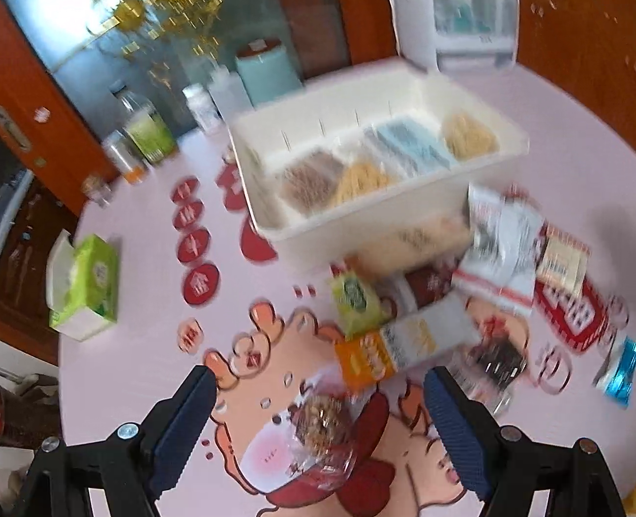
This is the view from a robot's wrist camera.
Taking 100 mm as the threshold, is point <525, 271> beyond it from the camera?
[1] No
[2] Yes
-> 2
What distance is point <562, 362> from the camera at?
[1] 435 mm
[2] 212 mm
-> 2
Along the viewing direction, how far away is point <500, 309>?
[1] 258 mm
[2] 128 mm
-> 1
